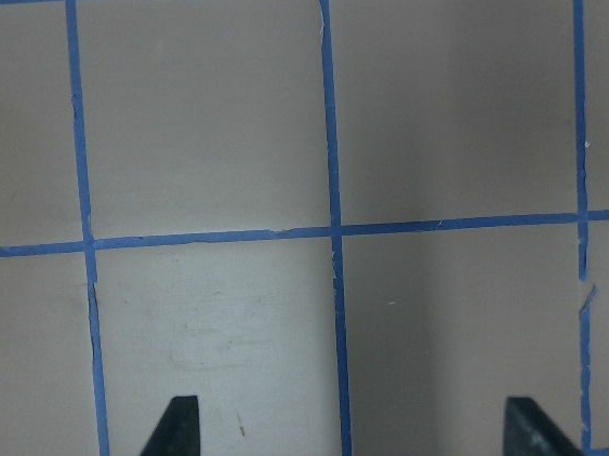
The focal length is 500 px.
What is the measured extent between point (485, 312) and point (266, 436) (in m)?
0.25

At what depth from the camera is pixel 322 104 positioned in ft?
1.57

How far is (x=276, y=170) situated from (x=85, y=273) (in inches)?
8.28

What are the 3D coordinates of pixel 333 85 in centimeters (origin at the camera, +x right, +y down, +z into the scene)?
(2.8, -13.6, 47.7)

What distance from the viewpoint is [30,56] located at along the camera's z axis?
47.5 centimetres

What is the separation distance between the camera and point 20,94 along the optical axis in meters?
0.48

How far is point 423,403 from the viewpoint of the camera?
1.625 feet

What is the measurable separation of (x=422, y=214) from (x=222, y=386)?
259mm

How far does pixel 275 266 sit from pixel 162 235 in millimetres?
113

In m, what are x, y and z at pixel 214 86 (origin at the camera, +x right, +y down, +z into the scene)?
(-0.085, -0.135, 0.477)

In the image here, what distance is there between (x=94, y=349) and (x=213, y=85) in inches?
11.08

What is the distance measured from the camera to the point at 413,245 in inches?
19.13

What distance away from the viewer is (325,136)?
0.48 m

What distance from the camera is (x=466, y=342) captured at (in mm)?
492

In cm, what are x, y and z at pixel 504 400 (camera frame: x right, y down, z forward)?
(20.3, 17.5, 50.5)

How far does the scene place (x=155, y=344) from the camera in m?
0.49

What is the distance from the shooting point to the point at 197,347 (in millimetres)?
492

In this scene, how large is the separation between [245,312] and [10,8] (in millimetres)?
365
